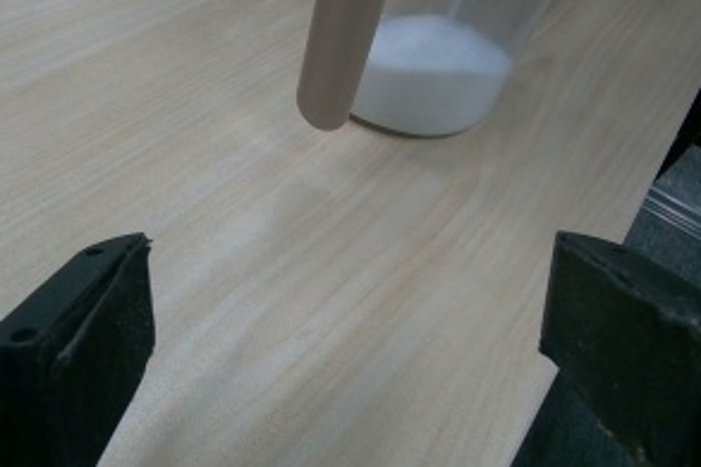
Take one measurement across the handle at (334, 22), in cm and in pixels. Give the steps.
True span ≈ 1.6 cm
Edge pixels: (313, 16), (372, 35)
Span in pixels = sqrt((372 - 313)^2 + (35 - 16)^2) = 62 px
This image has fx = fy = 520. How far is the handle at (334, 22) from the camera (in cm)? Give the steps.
Depth = focal length * true span / span in pixels = 520 * 1.6 / 62 = 13.4 cm
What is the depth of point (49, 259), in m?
0.140
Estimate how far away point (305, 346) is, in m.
0.136
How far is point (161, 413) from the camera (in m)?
0.120
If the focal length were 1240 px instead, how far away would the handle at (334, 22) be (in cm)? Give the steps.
Depth = focal length * true span / span in pixels = 1240 * 1.6 / 62 = 32.0 cm
